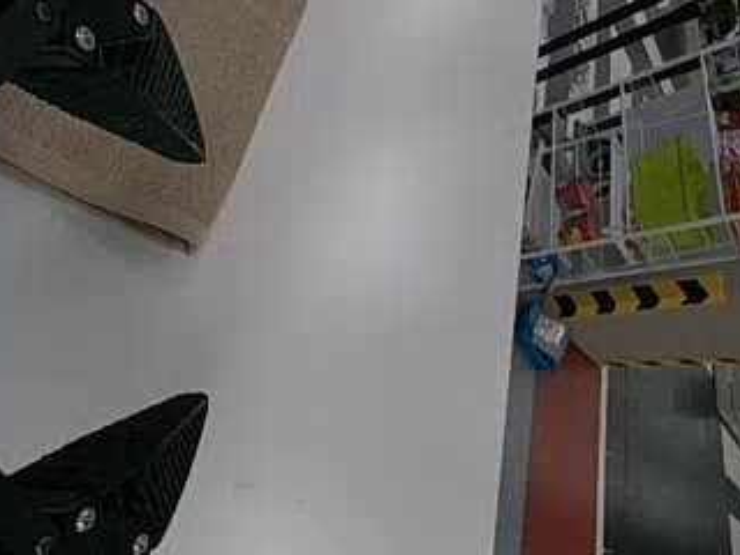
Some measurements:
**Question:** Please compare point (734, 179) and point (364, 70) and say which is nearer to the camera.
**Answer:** Point (364, 70).

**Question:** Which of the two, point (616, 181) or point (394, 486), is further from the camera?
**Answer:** Point (616, 181).

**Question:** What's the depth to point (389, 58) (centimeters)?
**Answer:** 51.5 cm.

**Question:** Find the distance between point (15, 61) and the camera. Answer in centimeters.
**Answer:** 11.9 cm.

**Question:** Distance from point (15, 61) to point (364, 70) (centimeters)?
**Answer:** 40.1 cm.

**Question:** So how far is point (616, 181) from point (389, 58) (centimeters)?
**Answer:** 198.9 cm.

